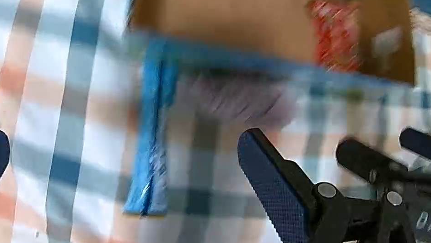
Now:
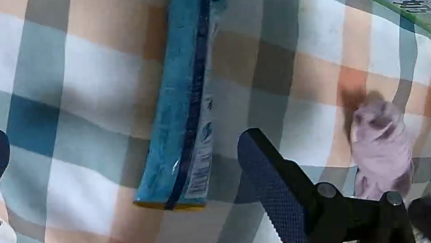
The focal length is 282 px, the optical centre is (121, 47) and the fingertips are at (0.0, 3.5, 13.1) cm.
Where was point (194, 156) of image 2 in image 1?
[155, 184]
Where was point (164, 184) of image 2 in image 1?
[140, 200]
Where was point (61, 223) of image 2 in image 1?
[80, 229]
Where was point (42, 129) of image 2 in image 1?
[70, 169]
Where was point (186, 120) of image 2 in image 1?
[151, 163]
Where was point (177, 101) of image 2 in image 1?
[146, 152]
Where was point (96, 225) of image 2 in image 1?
[101, 228]
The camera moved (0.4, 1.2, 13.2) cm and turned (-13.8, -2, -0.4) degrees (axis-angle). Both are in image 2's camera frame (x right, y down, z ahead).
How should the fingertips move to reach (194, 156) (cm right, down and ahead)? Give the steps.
Same point in image 1: (155, 184)
Lens distortion: too large to triangulate
Estimated depth ≈ 13.9 cm
Right of the camera ≈ 3.9 cm
Down from the camera ≈ 5.8 cm
From the fingertips = (right, down, depth) - fingertips = (3.9, 5.8, 13.9) - (0.0, 3.5, 13.1) = (3.9, 2.3, 0.8) cm
Would closing now pinch that exact spot? no
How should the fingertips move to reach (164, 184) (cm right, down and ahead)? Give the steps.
Same point in image 1: (140, 200)
Lens distortion: too large to triangulate
Estimated depth ≈ 13.9 cm
Right of the camera ≈ 2.3 cm
Down from the camera ≈ 7.4 cm
From the fingertips = (right, down, depth) - fingertips = (2.3, 7.4, 13.9) - (0.0, 3.5, 13.1) = (2.3, 3.9, 0.8) cm
Would closing now pinch that exact spot? no
